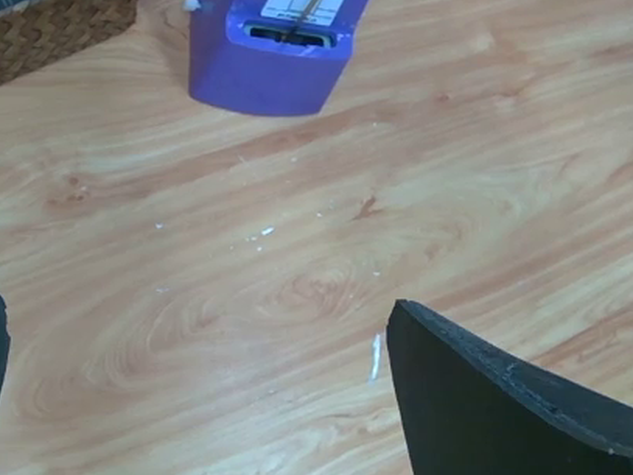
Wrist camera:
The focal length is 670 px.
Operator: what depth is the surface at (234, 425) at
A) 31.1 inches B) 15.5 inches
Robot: B)
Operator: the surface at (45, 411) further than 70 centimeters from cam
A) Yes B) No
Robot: B)
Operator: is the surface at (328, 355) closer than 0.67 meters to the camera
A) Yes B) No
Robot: A)
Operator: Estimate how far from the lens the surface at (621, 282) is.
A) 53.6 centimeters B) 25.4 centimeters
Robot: A)
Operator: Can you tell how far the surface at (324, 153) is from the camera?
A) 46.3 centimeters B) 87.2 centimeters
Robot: A)
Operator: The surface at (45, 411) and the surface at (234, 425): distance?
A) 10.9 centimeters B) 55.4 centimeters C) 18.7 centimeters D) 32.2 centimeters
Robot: A)
